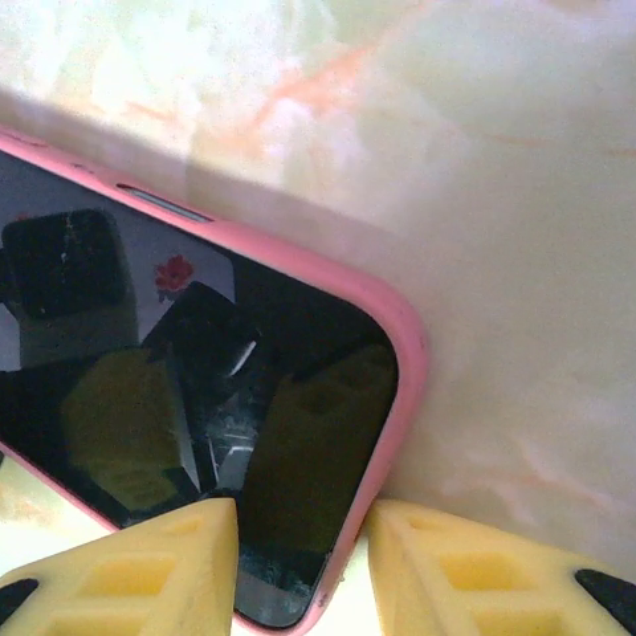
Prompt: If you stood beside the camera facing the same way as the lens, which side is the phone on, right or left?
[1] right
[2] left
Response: 2

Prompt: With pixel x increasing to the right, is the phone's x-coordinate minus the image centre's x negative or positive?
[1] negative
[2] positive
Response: 1

